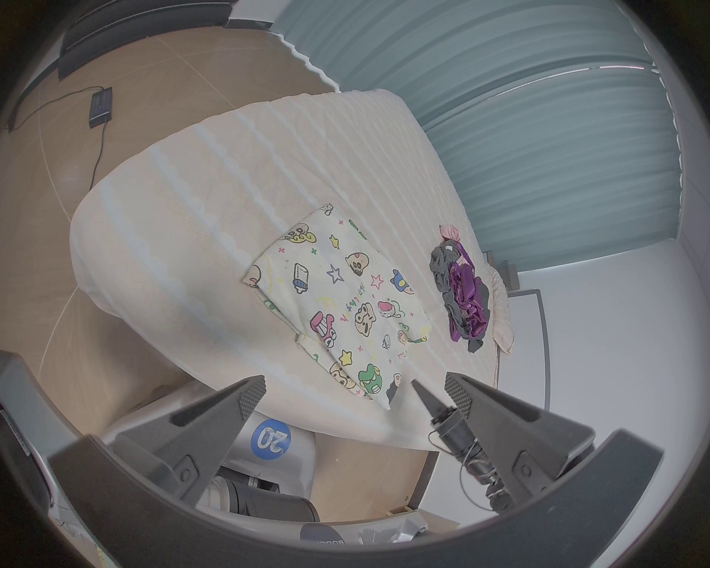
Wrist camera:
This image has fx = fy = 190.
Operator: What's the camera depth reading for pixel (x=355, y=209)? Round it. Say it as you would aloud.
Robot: Thirty-seven centimetres.
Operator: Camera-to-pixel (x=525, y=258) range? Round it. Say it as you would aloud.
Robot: One hundred sixty-two centimetres.
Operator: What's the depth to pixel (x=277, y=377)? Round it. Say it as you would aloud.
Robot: Twenty-one centimetres.
